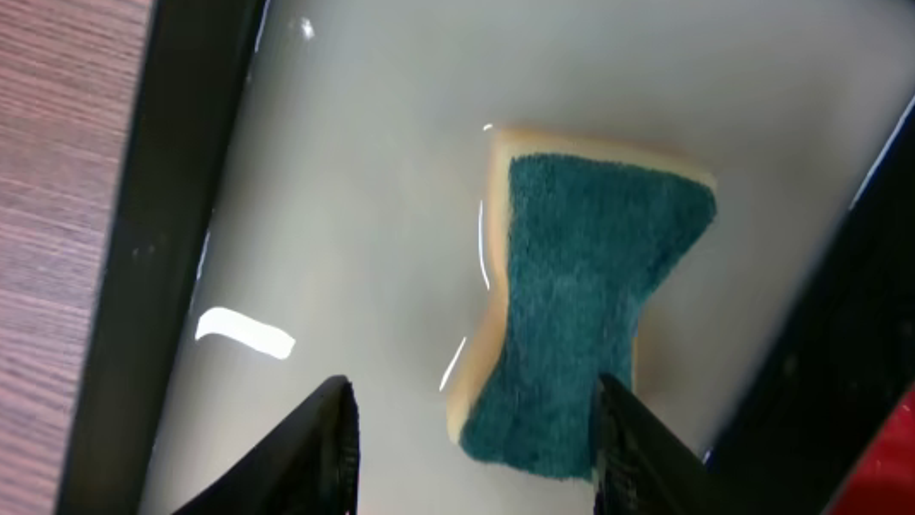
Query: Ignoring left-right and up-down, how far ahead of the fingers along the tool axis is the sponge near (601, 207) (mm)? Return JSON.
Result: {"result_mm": 45}
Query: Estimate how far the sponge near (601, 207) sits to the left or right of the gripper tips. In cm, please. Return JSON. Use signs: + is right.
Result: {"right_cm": 3.0}
